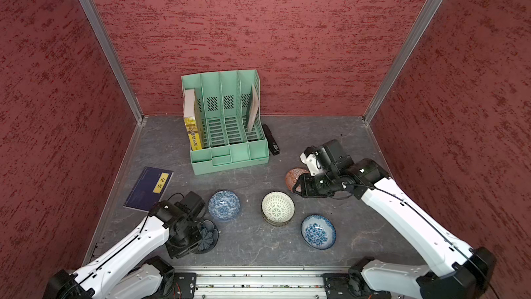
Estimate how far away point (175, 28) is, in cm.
91.5
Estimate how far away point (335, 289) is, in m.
0.747
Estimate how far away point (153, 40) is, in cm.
95.3
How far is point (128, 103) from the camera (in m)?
1.159
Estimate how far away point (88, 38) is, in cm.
86.1
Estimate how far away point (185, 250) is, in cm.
69.2
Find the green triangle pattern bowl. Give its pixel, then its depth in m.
(278, 206), 0.884 m
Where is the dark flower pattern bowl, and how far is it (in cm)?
(208, 230), 84.4 cm
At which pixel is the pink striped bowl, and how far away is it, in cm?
(284, 223), 82.1 cm
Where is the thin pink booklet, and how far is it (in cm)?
(255, 100), 104.0 cm
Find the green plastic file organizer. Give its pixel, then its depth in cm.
(222, 98), 115.4 cm
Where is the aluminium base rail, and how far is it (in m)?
(212, 286), 0.768 m
